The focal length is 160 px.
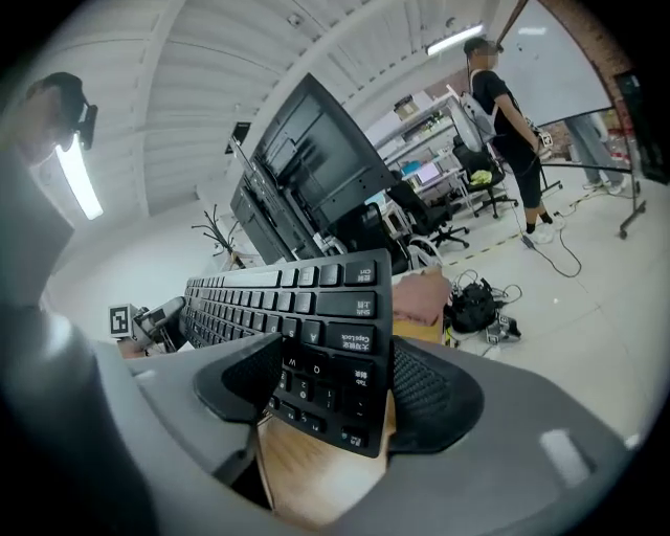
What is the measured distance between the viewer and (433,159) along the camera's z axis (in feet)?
6.628

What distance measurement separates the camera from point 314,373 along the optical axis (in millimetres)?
97

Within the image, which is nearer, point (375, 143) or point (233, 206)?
point (233, 206)

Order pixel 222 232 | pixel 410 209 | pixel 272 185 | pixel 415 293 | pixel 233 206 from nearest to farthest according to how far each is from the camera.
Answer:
pixel 415 293
pixel 272 185
pixel 233 206
pixel 410 209
pixel 222 232

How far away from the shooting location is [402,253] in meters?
1.296

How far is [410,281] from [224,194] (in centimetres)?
311.8

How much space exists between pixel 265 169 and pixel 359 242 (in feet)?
4.933

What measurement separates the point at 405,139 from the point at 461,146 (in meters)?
1.271

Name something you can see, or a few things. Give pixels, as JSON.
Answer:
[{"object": "standing person", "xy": [508, 116]}]

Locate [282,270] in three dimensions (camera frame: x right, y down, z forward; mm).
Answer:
(-45, 7, 127)

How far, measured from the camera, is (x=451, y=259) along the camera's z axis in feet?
4.776

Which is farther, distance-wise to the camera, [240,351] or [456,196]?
[456,196]

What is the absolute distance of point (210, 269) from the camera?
1.556m

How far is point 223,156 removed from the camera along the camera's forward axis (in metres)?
1.905

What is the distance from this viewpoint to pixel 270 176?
0.684 m

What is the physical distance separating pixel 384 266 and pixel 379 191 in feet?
1.860

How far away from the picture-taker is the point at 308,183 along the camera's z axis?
71.9 centimetres

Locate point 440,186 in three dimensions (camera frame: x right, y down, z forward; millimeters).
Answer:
(1748, -1265, 2216)
